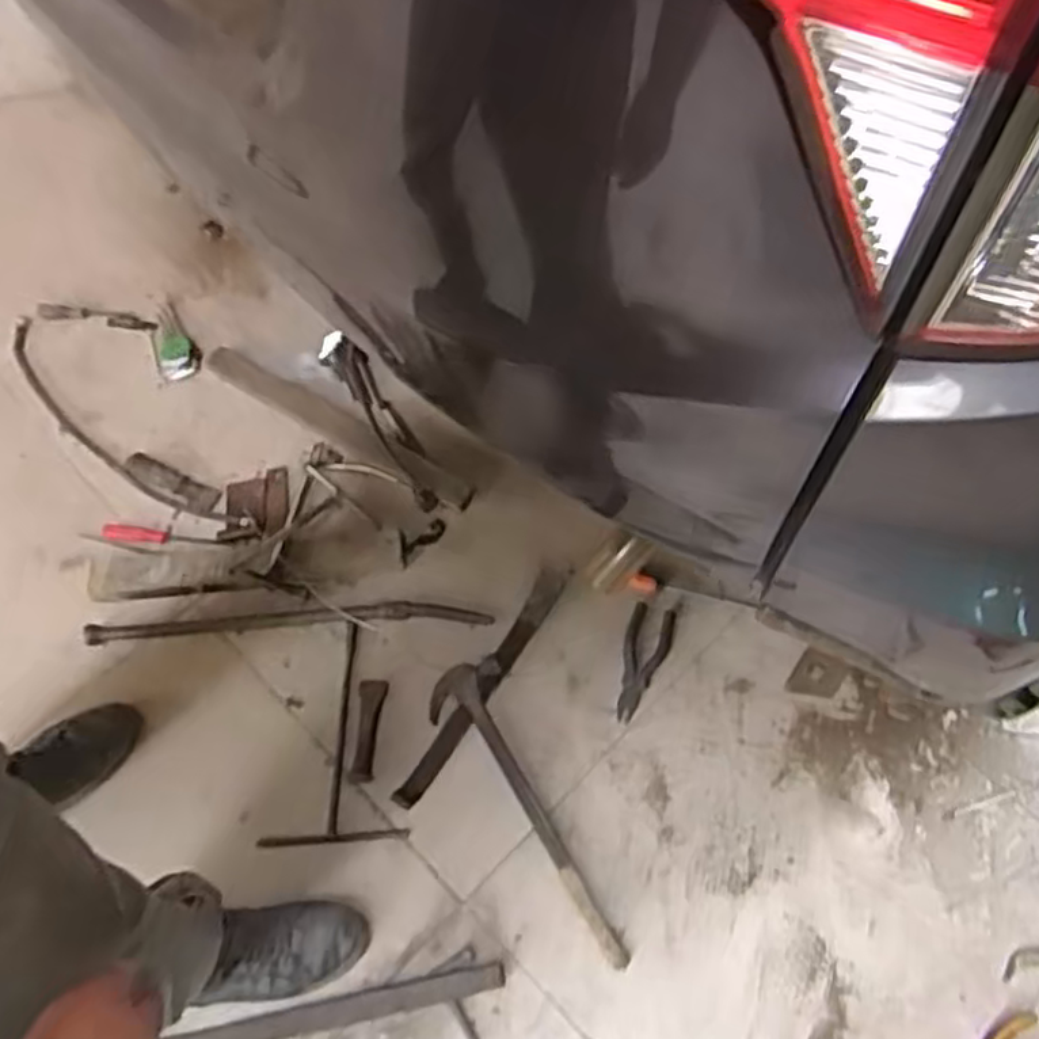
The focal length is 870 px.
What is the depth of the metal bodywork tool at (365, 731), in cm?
121.2
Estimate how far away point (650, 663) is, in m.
1.237
